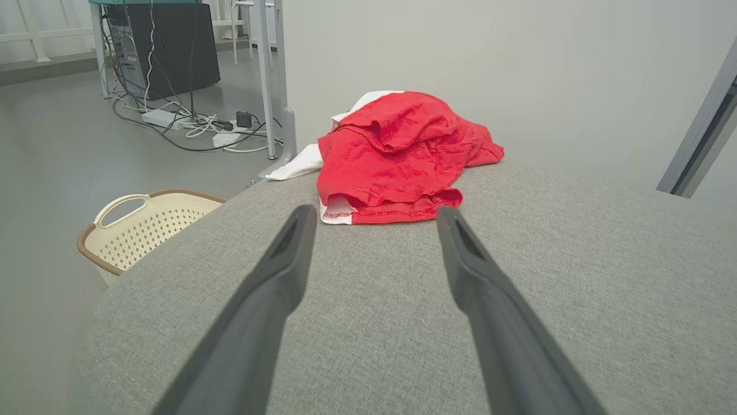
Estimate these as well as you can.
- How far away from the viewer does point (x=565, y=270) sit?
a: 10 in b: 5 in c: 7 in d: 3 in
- a
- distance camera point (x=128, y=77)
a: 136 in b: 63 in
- b
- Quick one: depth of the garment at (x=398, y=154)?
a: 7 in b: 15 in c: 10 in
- b
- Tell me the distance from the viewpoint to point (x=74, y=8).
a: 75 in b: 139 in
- a
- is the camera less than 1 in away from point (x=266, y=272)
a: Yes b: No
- b
